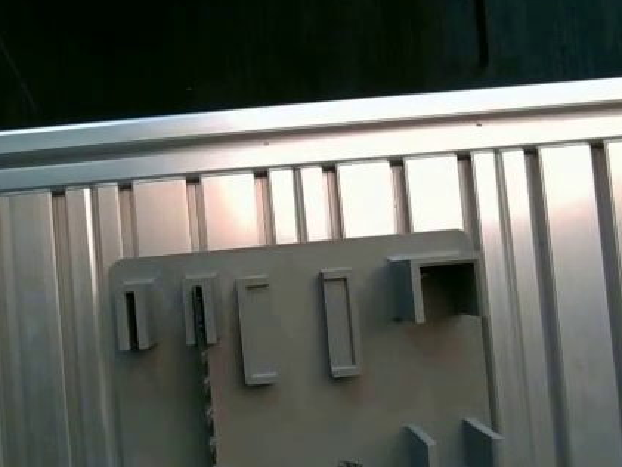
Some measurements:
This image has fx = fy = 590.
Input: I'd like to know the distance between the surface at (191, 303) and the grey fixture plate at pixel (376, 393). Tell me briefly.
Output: My estimate is 0.116 metres.
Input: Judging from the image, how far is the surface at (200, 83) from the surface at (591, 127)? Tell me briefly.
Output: The distance is about 0.946 metres.
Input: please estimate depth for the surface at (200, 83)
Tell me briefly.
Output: Its depth is about 1.189 metres.
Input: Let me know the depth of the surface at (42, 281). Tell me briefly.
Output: Its depth is about 0.326 metres.
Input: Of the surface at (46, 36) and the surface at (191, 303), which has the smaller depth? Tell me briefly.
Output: Going with the surface at (191, 303).
